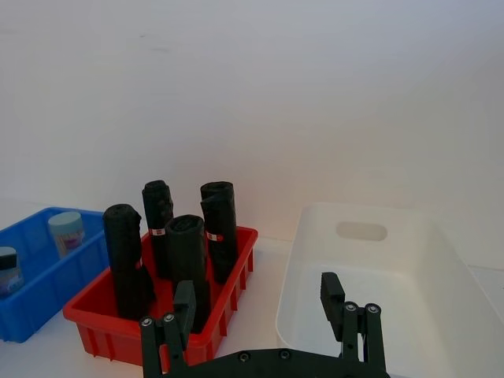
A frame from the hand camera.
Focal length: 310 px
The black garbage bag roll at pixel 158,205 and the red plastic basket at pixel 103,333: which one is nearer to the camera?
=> red plastic basket
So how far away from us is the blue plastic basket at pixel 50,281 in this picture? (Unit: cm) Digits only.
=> 41.6
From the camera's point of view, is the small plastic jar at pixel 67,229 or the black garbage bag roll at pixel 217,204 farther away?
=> small plastic jar
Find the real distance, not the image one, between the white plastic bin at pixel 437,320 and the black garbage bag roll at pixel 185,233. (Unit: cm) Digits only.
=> 33.0
